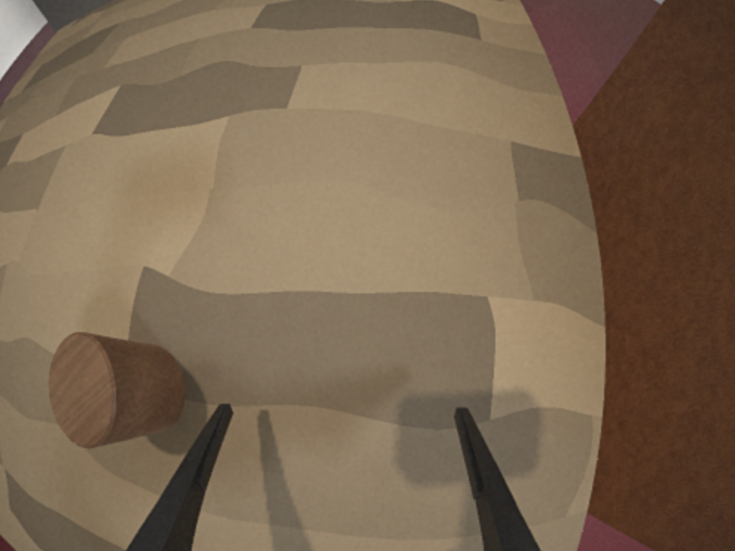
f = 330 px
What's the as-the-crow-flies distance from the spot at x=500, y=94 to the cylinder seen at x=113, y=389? Around 26.5cm
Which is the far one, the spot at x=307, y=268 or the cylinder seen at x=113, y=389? The spot at x=307, y=268
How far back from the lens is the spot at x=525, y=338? Around 14.4cm
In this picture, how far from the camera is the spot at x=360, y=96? Around 18.5cm
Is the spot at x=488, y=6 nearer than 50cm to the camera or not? Yes
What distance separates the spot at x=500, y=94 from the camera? Around 18.9cm
